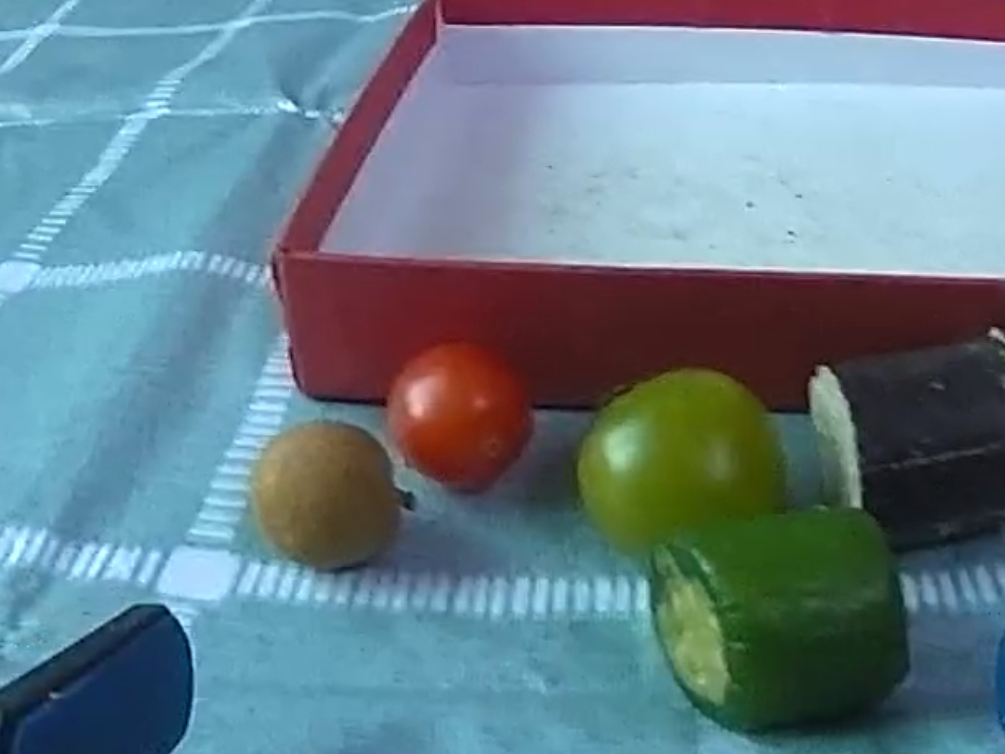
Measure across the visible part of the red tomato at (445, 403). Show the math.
Physical span: about 2.7 cm
Endpoints: (405, 366), (511, 464)
Span in the image = sqrt((511 - 405)^2 + (464 - 366)^2) = 144 px
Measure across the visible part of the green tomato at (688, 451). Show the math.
Physical span: about 3.4 cm
Endpoints: (578, 486), (774, 425)
Span in the image = sqrt((774 - 578)^2 + (486 - 425)^2) = 205 px
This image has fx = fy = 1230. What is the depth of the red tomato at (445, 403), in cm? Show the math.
Depth = focal length * physical span / span in the image = 1230 * 2.7 / 144 = 23.1 cm
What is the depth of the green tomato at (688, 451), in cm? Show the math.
Depth = focal length * physical span / span in the image = 1230 * 3.4 / 205 = 20.4 cm
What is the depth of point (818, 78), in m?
0.398
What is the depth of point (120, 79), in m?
0.421
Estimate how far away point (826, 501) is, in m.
0.218
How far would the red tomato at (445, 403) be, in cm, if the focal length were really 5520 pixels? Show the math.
Depth = focal length * physical span / span in the image = 5520 * 2.7 / 144 = 103.5 cm
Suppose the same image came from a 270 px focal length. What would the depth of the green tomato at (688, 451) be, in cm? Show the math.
Depth = focal length * physical span / span in the image = 270 * 3.4 / 205 = 4.5 cm
